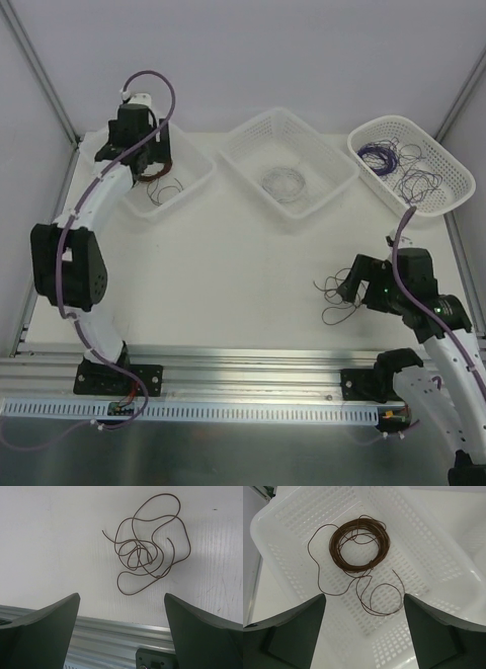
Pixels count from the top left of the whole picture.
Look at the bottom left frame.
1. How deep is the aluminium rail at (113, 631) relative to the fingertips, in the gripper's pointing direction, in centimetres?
2.5 centimetres.
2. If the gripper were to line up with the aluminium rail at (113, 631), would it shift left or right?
My answer: left.
